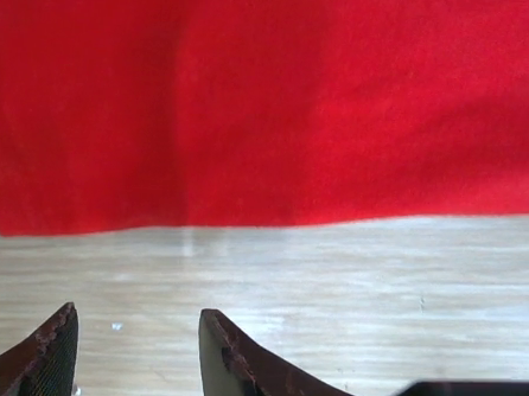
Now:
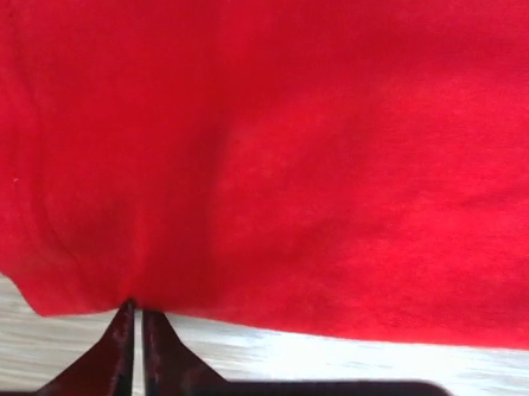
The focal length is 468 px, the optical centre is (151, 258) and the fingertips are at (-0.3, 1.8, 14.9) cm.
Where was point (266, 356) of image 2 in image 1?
[208, 263]
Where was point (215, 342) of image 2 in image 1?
[161, 254]
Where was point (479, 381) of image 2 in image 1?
[382, 263]
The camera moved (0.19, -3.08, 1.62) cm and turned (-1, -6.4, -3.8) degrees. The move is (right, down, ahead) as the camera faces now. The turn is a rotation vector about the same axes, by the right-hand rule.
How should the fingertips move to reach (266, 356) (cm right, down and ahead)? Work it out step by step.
Match in image 1: (208, 263)
Lens distortion: small
With the camera's turn undone = (208, 263) rotated by (1, 6.4, 3.8) degrees = (262, 260)
Disparity in y = 260 - 356 = -96 px
Pixels from centre = 260 - 258 = 2 px
Depth = (focal length · move down - pixels from centre · move ahead) / disparity = (468 · (-3.08) - 2 · 1.62) / (-96) = (-1441.44 - 3.24) / (-96) = -1444.68 / (-96) = 15.0 cm
Right of the camera = (x - centre x) · depth / focal length = (266 - 151) · 15.0 / 468 = 3.7 cm
Down from the camera = (y - centre y) · depth / focal length = (356 - 258) · 15.0 / 468 = 3.1 cm
Offset = (right, down, depth) - fingertips = (3.7, 3.1, 15.0) - (-0.3, 1.8, 14.9) = (4.0, 1.3, 0.1) cm
Would closing now pinch that exact spot? maybe
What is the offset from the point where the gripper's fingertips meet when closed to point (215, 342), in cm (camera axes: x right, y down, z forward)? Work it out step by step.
Match in image 1: (161, 254)
Lens distortion: small
With the camera's turn undone = (161, 254) rotated by (1, 6.4, 3.8) degrees = (214, 248)
Disparity in y = 248 - 342 = -94 px
Pixels from centre = 248 - 258 = -10 px
Depth = (focal length · move down - pixels from centre · move ahead) / disparity = (468 · (-3.08) - (-10) · 1.62) / (-94) = (-1441.44 - (-16.2)) / (-94) = -1425.24 / (-94) = 15.2 cm
Right of the camera = (x - centre x) · depth / focal length = (215 - 151) · 15.2 / 468 = 2.1 cm
Down from the camera = (y - centre y) · depth / focal length = (342 - 258) · 15.2 / 468 = 2.7 cm
Offset = (right, down, depth) - fingertips = (2.1, 2.7, 15.2) - (-0.3, 1.8, 14.9) = (2.4, 0.9, 0.3) cm
Would closing now pinch that exact spot? maybe
